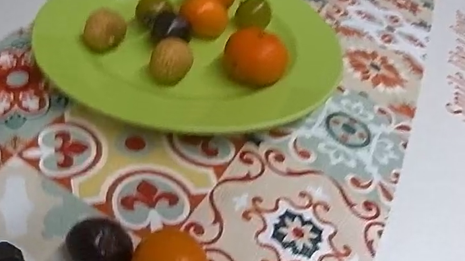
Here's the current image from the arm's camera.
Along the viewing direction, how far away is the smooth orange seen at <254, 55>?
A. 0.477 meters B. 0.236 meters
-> B
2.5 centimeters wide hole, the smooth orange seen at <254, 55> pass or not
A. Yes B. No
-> B
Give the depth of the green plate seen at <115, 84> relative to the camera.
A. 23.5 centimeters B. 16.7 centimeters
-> A
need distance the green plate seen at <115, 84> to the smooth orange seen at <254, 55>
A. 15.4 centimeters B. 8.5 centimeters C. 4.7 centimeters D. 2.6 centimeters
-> B
